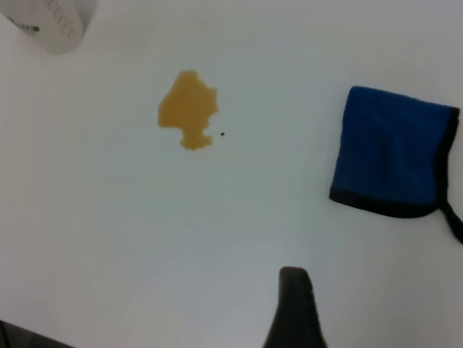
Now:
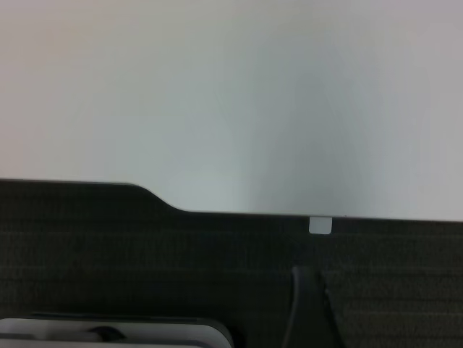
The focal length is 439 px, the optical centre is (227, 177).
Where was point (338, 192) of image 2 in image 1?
out of view
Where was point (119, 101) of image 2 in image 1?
[220, 294]
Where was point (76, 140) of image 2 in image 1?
[167, 324]
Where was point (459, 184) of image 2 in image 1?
out of view
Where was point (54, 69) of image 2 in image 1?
[166, 243]
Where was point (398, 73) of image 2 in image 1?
out of view
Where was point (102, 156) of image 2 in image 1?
out of view
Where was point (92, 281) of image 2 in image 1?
out of view
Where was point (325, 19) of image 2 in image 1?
[460, 261]
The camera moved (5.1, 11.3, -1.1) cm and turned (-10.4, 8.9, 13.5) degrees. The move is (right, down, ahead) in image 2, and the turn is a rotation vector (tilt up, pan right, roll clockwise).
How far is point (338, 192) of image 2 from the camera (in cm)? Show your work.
Same point in image 1: out of view, so can't triangulate
Estimated depth ≈ 41.6 cm
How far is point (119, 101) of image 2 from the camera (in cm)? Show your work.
Same point in image 1: (220, 294)
Lens distortion: small
With the camera's turn undone = (220, 294) rotated by (10.4, -8.9, -13.5) degrees = (171, 219)
Disparity in y = 219 - 101 = 118 px
Pixels from centre = 219 - 177 = 42 px
Depth = (focal length · move down - pixels from centre · move ahead) / disparity = (439 · 11.3 - 42 · (-1.1)) / 118 = (4960.7 - (-46.2)) / 118 = 5006.9 / 118 = 42.4 cm
